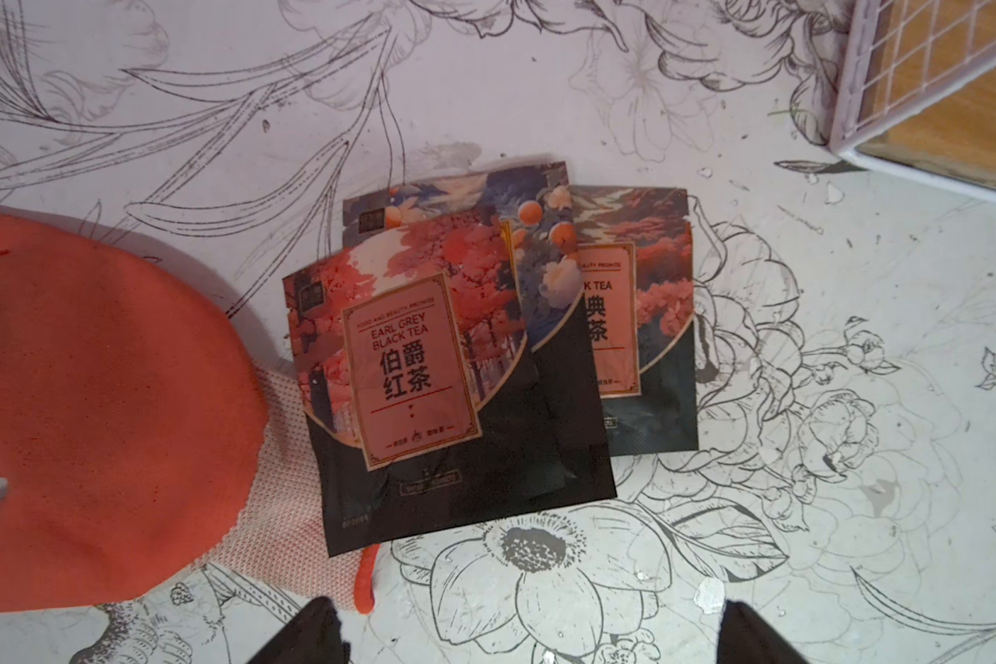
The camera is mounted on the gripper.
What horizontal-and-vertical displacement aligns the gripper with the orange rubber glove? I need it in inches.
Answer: Left: 5.9 inches, up: 0.1 inches
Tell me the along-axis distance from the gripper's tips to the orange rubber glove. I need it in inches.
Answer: 2.5 inches
